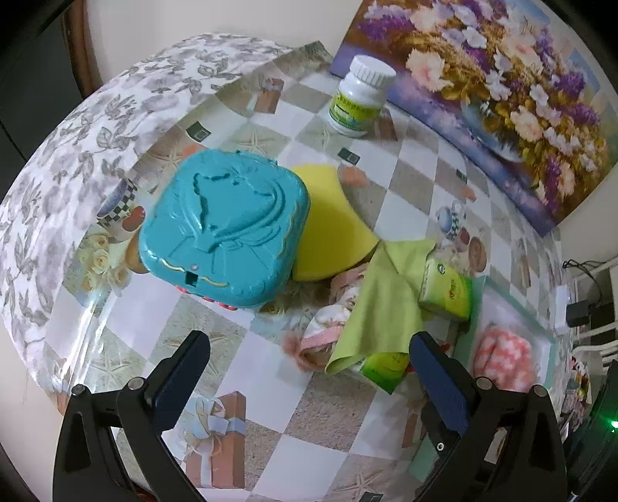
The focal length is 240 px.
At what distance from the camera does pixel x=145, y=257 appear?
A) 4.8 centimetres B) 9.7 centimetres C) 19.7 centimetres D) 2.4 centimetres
B) 9.7 centimetres
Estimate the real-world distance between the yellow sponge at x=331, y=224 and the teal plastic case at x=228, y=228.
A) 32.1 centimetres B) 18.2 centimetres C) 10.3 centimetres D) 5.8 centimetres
C) 10.3 centimetres
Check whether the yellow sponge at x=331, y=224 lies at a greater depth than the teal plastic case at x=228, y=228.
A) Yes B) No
A) Yes
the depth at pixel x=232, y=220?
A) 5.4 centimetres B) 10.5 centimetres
B) 10.5 centimetres
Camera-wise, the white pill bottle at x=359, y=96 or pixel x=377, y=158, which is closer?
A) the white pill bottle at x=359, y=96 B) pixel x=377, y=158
A) the white pill bottle at x=359, y=96
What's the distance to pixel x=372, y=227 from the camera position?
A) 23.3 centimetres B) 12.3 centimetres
A) 23.3 centimetres
